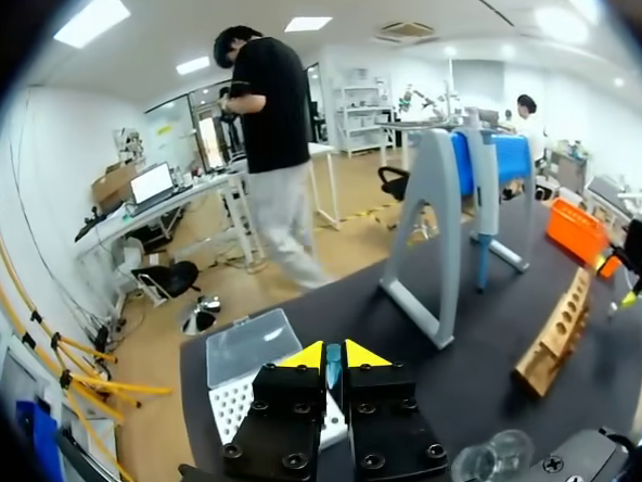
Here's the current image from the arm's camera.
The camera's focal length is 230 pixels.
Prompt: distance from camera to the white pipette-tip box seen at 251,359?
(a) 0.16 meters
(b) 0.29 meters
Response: b

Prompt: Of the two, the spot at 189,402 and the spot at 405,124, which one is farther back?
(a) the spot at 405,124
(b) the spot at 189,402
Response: a

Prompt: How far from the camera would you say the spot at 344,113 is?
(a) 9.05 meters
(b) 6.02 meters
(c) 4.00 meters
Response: c

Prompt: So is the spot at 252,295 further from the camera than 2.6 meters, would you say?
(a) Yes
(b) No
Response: b

